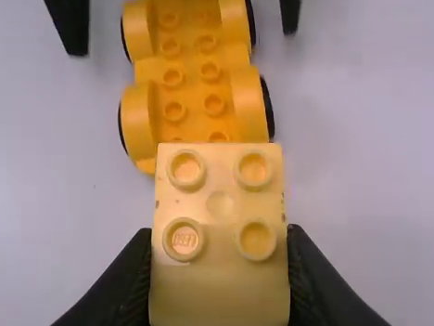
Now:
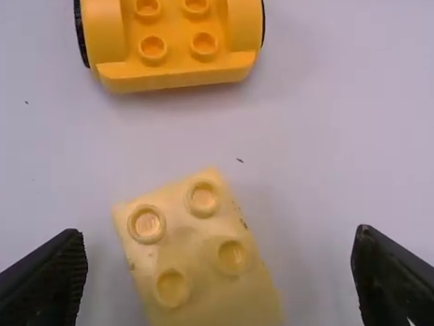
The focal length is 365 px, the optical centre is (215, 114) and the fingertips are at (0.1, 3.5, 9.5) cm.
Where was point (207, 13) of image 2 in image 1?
[222, 111]
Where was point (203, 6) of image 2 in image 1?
[219, 105]
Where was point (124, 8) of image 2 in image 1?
[157, 112]
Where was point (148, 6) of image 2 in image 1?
[176, 110]
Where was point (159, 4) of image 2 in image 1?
[182, 107]
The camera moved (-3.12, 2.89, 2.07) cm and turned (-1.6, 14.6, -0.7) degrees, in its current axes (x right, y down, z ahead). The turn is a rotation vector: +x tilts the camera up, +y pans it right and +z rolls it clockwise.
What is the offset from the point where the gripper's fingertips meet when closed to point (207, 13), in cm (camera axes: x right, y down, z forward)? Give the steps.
Match in image 1: (222, 111)
Lens distortion: small
Corrected for the turn = (222, 111) rotated by (1.6, -14.6, 0.7) degrees = (127, 100)
Parallax in y = 100 - 13 = 87 px
Pixels from centre = 100 - 114 = -14 px
Depth = (focal length · move down - pixels from centre · move ahead) / parallax = (365 · 2.89 - (-14) · 2.07) / 87 = (1054.85 - (-28.98)) / 87 = 1083.83 / 87 = 12.5 cm
Right of the camera = (x - centre x) · depth / focal length = (207 - 215) · 12.5 / 365 = -0.3 cm
Down from the camera = (y - centre y) · depth / focal length = (13 - 114) · 12.5 / 365 = -3.5 cm
Offset = (right, down, depth) - fingertips = (-0.3, -3.5, 12.5) - (0.1, 3.5, 9.5) = (-0.4, -7.0, 3.0) cm
Would closing now pinch that exact spot? no
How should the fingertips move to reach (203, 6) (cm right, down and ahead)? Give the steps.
Match in image 1: (219, 105)
Lens distortion: small
Corrected for the turn = (219, 105) rotated by (1.6, -14.6, 0.7) degrees = (124, 94)
Parallax in y = 94 - 6 = 88 px
Pixels from centre = 94 - 114 = -20 px
Depth = (focal length · move down - pixels from centre · move ahead) / parallax = (365 · 2.89 - (-20) · 2.07) / 88 = (1054.85 - (-41.4)) / 88 = 1096.25 / 88 = 12.5 cm
Right of the camera = (x - centre x) · depth / focal length = (203 - 215) · 12.5 / 365 = -0.4 cm
Down from the camera = (y - centre y) · depth / focal length = (6 - 114) · 12.5 / 365 = -3.7 cm
Offset = (right, down, depth) - fingertips = (-0.4, -3.7, 12.5) - (0.1, 3.5, 9.5) = (-0.5, -7.2, 3.0) cm
Would closing now pinch that exact spot? no
